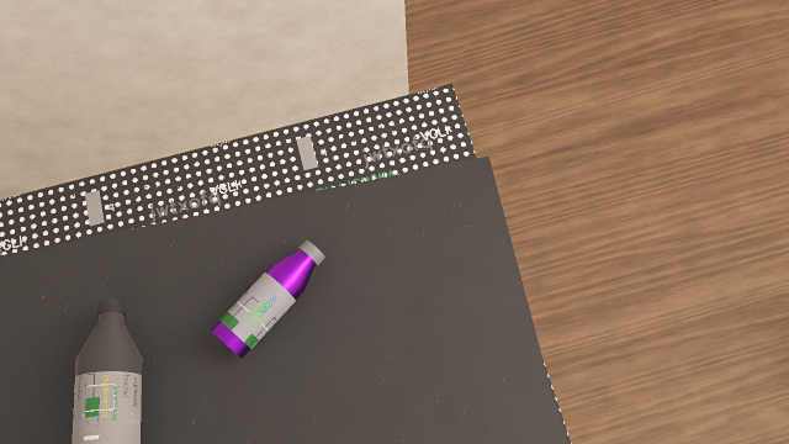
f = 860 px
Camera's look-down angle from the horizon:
70 degrees
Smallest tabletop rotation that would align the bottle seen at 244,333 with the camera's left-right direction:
49 degrees
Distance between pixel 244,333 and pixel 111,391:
15 cm
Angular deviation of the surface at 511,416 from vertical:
90 degrees
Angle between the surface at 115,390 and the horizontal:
32 degrees
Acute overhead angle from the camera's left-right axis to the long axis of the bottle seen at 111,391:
85 degrees
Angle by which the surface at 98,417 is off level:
4 degrees
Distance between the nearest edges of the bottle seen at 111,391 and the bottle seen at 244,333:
8 cm
